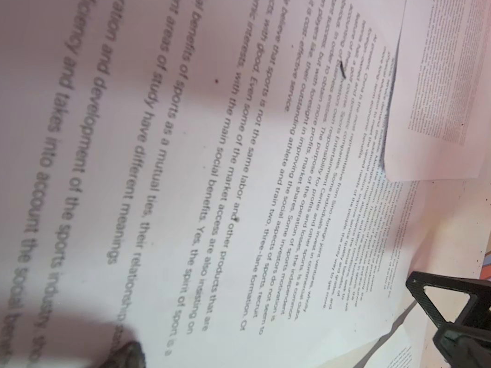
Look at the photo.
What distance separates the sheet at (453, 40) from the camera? 24.6 cm, roughly.
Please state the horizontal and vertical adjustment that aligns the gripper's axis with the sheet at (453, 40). Just 13.1 cm to the right and 7.4 cm up.
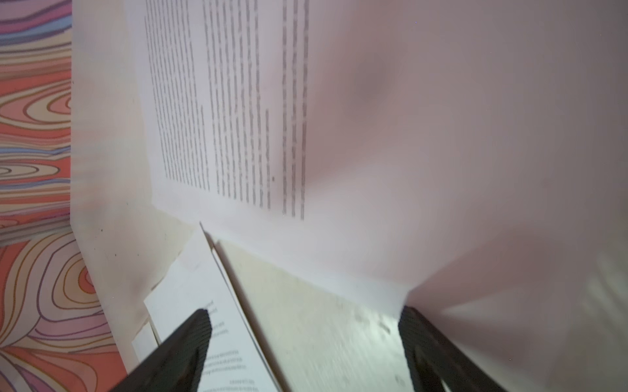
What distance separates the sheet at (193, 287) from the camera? 22.6 cm, roughly.
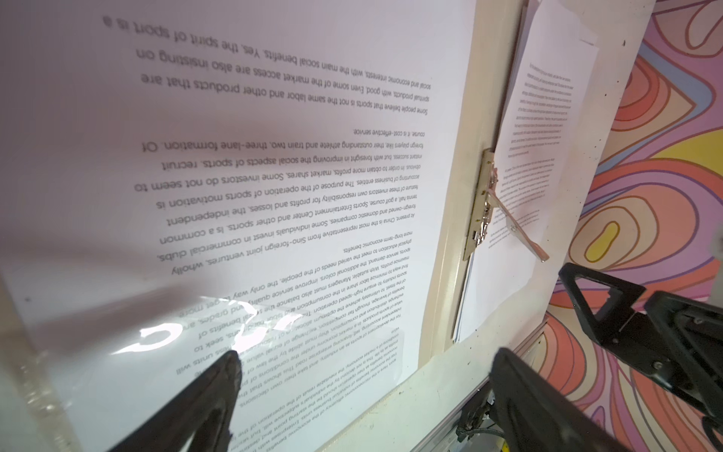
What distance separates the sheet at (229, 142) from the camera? 10.0 cm, roughly.
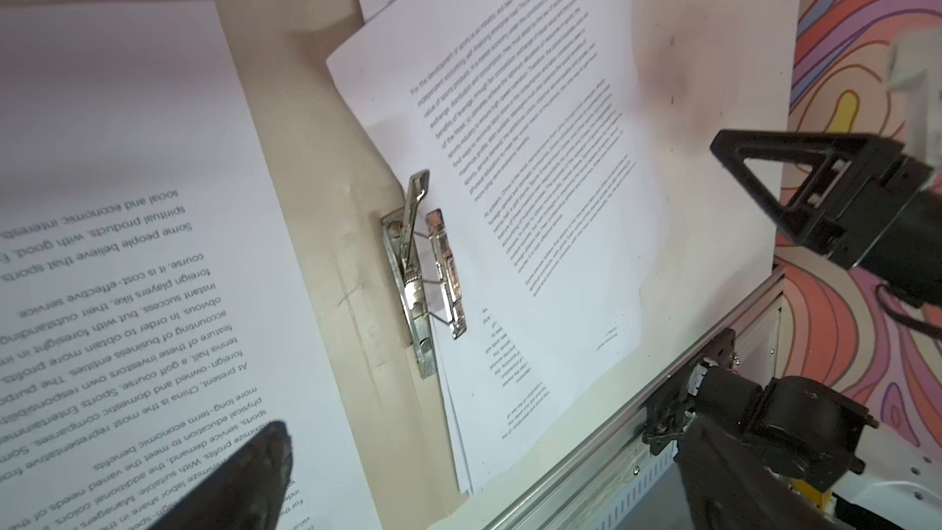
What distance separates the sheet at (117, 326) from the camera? 15.2 cm, roughly.
